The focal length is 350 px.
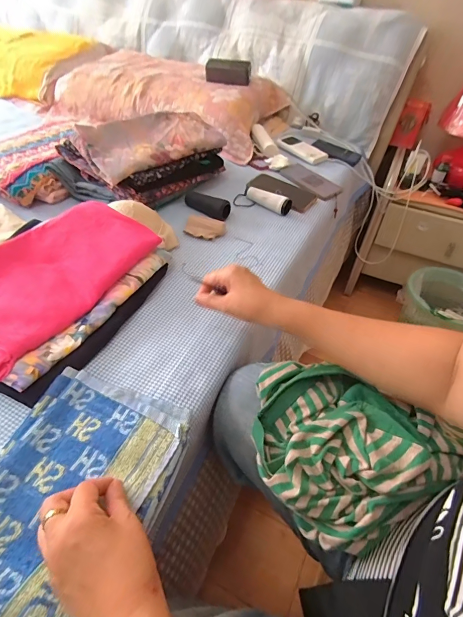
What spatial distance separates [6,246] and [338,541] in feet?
1.90

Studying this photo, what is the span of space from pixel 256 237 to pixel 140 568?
58.5cm

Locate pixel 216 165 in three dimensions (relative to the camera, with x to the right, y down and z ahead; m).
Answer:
(-0.037, -0.341, 0.823)

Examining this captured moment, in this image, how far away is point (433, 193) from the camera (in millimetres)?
1051

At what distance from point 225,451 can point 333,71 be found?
1172 millimetres

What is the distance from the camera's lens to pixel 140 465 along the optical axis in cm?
37.7

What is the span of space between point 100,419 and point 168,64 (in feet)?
3.75

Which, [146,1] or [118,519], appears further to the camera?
[146,1]

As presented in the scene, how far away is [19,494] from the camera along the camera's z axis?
340 millimetres

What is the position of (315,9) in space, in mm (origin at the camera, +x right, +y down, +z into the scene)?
(274, -975, 1125)

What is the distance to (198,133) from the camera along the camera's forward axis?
30.86 inches

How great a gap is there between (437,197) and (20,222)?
1107 millimetres

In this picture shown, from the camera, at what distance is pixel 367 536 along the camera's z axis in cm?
34.5

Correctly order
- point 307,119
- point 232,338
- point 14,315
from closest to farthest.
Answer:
1. point 14,315
2. point 232,338
3. point 307,119

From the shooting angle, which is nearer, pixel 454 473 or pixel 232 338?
pixel 454 473

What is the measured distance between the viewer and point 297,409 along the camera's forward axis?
434 millimetres

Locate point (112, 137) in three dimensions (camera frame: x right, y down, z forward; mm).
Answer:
(-246, -355, 715)

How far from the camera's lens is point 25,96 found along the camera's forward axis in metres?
1.09

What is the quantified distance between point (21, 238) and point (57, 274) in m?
0.08

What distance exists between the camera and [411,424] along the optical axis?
409 mm

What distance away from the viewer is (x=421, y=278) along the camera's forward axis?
42.58 inches

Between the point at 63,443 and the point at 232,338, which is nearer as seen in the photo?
the point at 63,443

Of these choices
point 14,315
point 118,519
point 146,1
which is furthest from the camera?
point 146,1
